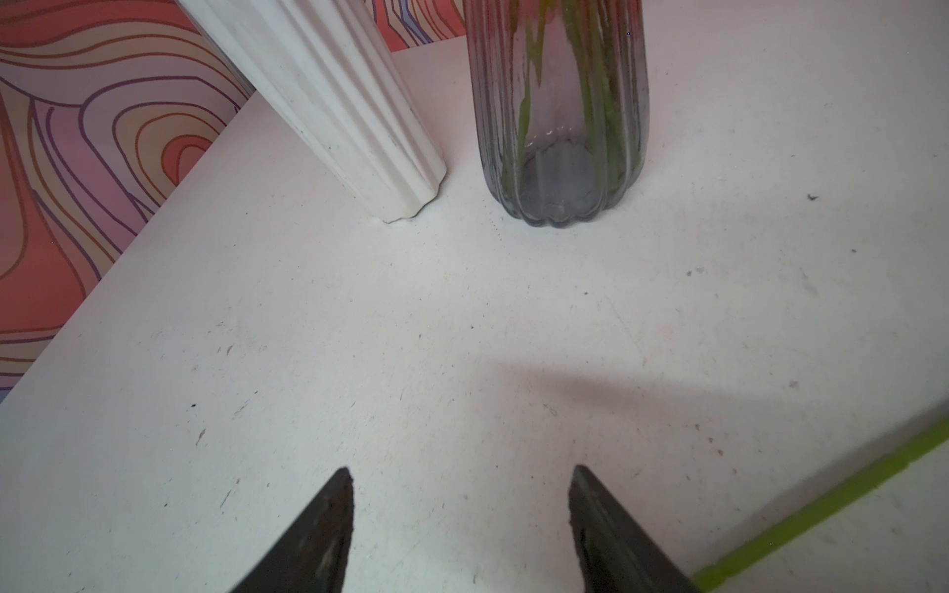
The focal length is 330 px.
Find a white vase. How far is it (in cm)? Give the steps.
Pixel: (308, 50)
Edge pixels: (284, 119), (379, 33)
Apparent span = √((379 - 284)² + (119 - 33)²) = 128 px
Physical span ≈ 7.6 cm
Depth = focal length · physical span / apparent span = 330 · 7.6 / 128 = 19.6 cm
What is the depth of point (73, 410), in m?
0.311
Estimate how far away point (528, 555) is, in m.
0.145
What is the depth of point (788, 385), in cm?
14.4
